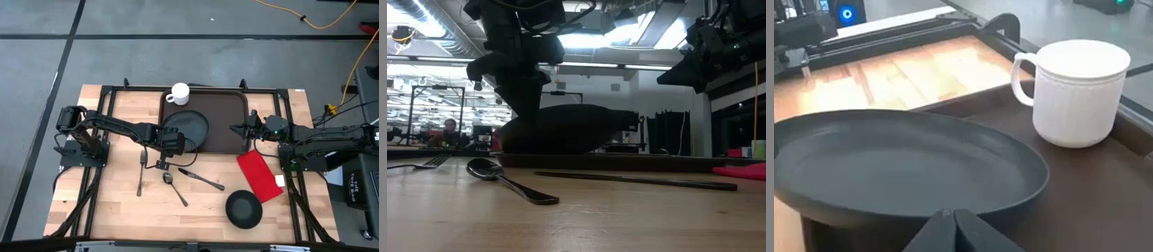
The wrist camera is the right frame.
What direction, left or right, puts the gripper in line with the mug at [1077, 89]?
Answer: Hmm, right.
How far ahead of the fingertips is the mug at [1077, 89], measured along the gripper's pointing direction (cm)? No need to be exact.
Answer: 26 cm ahead.
